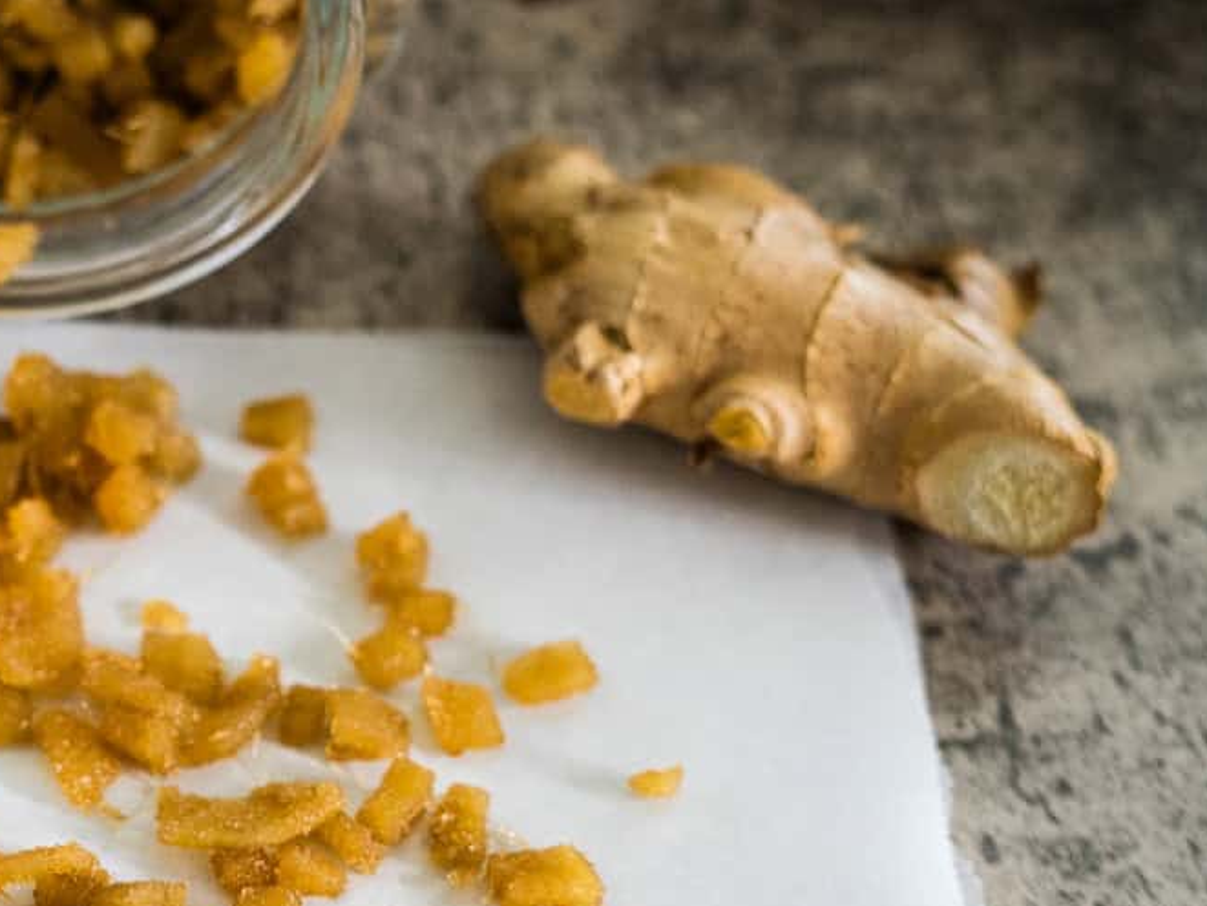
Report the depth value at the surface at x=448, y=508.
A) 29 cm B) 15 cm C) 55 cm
C
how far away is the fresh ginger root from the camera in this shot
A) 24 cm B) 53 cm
B
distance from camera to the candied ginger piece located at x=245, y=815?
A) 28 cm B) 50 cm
B
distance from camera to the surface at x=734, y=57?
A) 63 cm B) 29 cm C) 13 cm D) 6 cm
A
